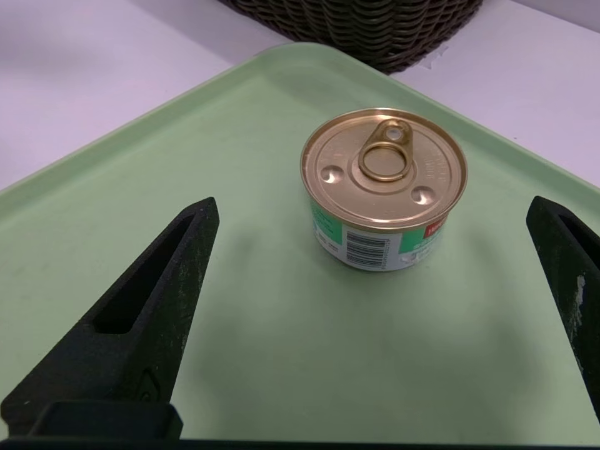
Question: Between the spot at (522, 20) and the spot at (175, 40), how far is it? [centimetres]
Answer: 26.0

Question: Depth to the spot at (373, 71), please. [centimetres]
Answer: 23.9

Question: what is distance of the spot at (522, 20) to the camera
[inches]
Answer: 11.6

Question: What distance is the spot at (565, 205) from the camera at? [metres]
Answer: 0.184

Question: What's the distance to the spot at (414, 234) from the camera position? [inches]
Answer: 5.9

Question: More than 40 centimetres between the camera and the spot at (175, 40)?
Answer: no

